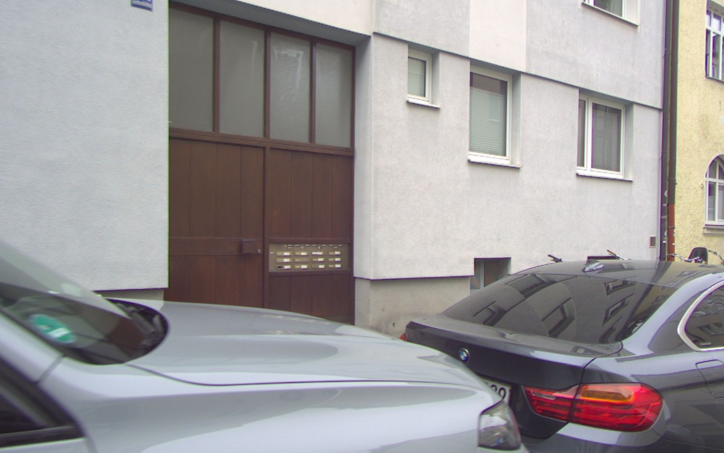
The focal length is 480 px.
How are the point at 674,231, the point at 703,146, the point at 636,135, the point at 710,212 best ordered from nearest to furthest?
the point at 636,135
the point at 674,231
the point at 703,146
the point at 710,212

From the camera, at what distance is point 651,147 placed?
9748 mm

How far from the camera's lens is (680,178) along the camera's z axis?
1052 centimetres

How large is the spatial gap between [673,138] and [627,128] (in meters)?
1.80

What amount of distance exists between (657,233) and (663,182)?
3.71 ft

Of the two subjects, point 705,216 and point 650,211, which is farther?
point 705,216

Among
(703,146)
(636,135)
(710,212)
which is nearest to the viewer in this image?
(636,135)

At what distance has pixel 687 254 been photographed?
33.1ft

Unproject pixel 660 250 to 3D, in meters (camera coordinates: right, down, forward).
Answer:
(6.32, 0.49, 9.90)

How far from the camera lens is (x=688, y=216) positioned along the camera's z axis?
10680 mm

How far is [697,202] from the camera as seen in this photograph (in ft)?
35.9

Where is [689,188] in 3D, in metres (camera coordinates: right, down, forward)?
(7.43, -0.78, 10.72)

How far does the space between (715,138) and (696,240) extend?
94.3 inches

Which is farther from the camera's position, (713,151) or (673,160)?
(713,151)

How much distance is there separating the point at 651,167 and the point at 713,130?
2999 millimetres

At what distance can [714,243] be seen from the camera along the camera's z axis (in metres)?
11.3

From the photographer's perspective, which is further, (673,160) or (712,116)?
(712,116)

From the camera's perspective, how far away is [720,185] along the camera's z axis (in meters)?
12.0

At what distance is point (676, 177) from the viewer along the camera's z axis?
34.2ft

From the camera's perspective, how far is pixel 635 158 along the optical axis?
9.46 metres

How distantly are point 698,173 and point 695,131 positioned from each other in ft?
2.98

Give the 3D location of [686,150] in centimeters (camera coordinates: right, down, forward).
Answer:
(728, -155, 1064)

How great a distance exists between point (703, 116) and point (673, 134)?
1.36 metres
